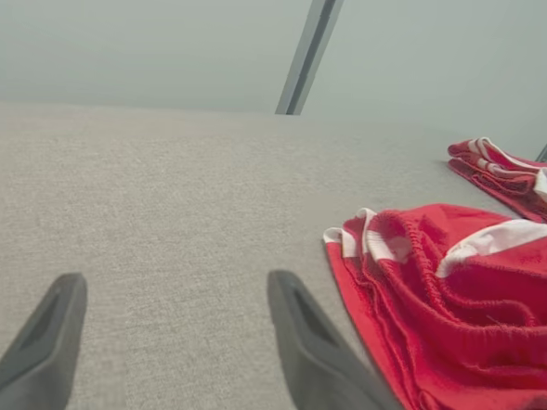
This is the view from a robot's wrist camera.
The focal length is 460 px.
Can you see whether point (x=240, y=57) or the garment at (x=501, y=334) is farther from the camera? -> point (x=240, y=57)
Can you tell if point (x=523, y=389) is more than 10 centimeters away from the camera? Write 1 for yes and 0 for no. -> 1
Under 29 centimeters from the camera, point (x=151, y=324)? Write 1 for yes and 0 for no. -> 1
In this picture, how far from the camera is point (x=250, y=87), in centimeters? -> 84.4 centimeters
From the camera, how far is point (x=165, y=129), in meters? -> 0.396 meters
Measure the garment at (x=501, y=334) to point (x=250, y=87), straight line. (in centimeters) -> 68.2 centimeters
